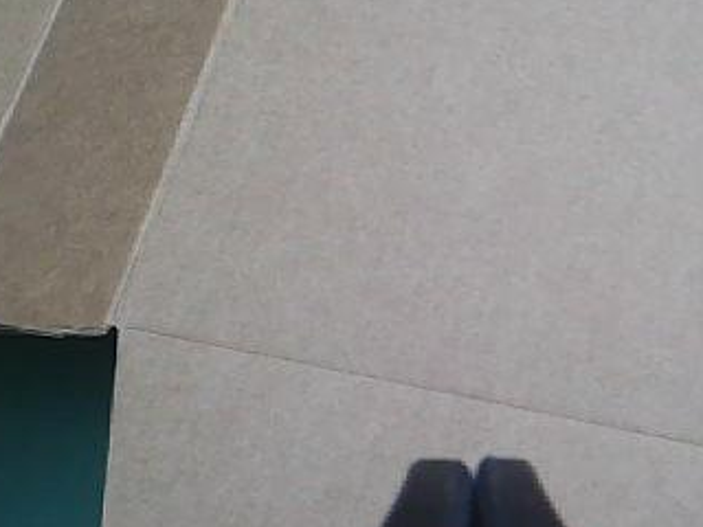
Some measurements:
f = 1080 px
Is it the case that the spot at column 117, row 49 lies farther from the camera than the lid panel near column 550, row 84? Yes.
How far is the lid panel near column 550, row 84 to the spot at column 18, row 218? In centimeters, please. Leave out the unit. 16.6
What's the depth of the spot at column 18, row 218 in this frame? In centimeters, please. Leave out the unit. 34.4
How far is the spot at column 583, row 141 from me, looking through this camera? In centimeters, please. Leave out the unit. 29.6
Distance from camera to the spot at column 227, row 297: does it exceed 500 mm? No.
